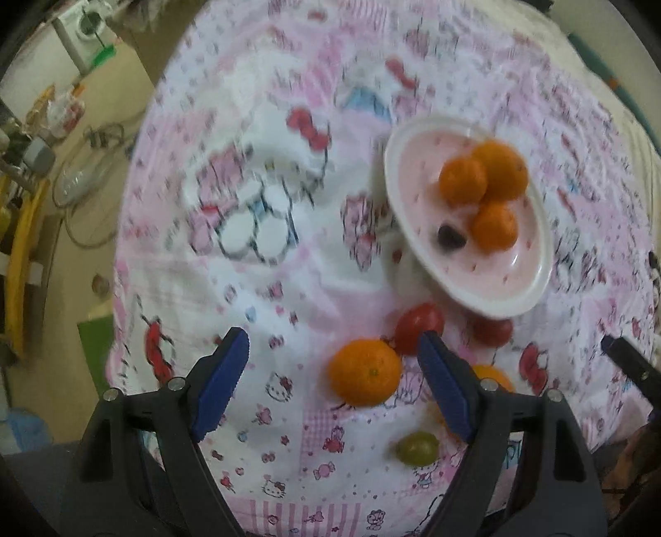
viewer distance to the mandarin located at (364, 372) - 13.5 cm
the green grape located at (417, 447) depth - 13.3 cm
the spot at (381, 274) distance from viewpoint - 17.5 cm
